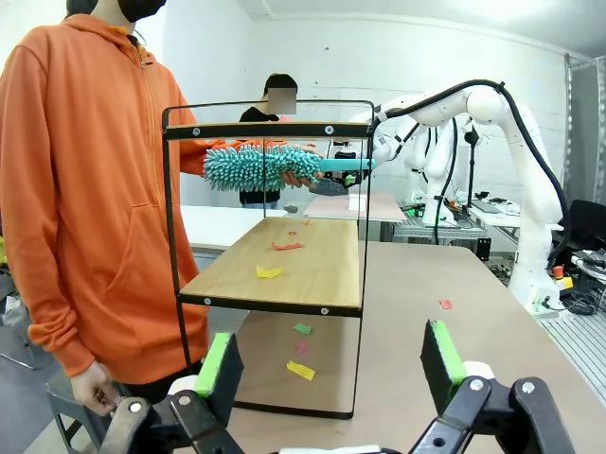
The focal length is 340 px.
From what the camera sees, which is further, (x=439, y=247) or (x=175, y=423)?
(x=439, y=247)

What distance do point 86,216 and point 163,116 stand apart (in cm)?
20.9

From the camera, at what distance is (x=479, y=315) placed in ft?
2.052

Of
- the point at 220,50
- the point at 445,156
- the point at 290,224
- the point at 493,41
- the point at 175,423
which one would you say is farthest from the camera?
the point at 493,41

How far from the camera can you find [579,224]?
83.78 inches

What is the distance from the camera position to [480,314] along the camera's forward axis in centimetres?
63.1

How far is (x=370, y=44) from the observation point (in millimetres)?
3236

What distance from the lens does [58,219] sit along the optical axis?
0.397 m

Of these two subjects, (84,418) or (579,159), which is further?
(579,159)

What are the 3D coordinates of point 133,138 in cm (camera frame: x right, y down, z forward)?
(-26.5, -14.6, 47.9)

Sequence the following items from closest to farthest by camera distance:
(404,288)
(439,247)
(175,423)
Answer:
1. (175,423)
2. (404,288)
3. (439,247)

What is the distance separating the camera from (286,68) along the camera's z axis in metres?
3.356

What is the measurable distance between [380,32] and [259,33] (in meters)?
1.291

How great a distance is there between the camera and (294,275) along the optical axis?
414 millimetres

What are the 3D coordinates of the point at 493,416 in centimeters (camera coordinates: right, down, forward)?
(5.7, 5.5, 8.1)

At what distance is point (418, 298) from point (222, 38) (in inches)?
106.01

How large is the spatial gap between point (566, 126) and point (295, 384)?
14.767ft

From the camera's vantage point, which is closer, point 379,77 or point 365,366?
point 365,366

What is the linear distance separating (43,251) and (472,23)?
4.096 m

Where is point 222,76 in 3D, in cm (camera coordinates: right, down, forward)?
(-68.0, -130.2, 261.2)

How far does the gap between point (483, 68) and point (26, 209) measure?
13.395 ft

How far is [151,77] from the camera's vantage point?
20.76 inches

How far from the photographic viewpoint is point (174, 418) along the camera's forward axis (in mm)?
90
